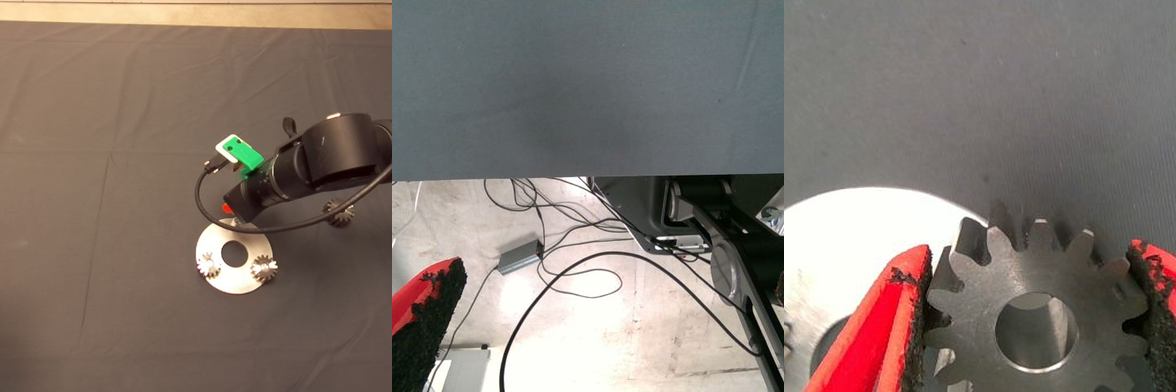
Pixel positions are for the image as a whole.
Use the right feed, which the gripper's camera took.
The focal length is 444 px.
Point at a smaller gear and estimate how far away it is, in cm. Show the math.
Position in the image: (1037, 324)
Endpoints: (929, 293), (1140, 354)
Size in the image = √((1140 − 929)² + (354 − 293)²) = 220 px
Real size ≈ 4.0 cm
Distance from the camera = focal length × real size / size in the image = 444 × 4.0 / 220 = 8.1 cm
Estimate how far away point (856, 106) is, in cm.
15.9
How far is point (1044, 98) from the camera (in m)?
0.160
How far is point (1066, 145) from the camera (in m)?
0.160
